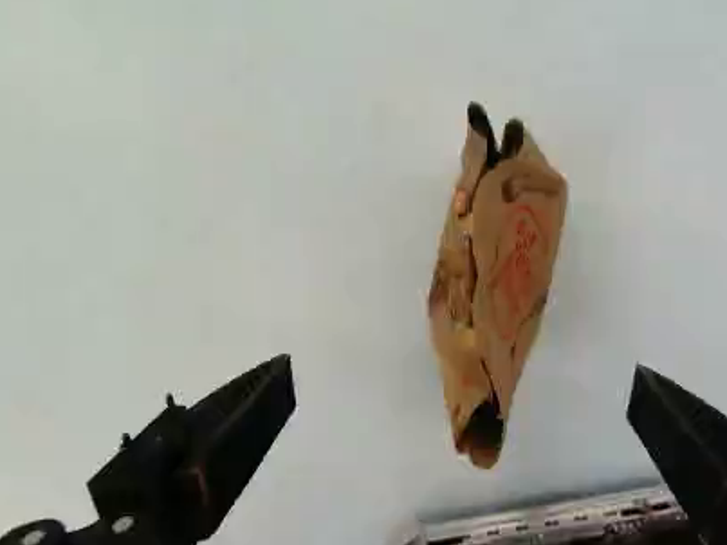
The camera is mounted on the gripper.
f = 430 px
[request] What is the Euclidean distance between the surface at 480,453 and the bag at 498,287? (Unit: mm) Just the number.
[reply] 195
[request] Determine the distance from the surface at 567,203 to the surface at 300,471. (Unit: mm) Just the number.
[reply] 725
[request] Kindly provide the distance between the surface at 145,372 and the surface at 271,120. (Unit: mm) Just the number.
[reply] 556
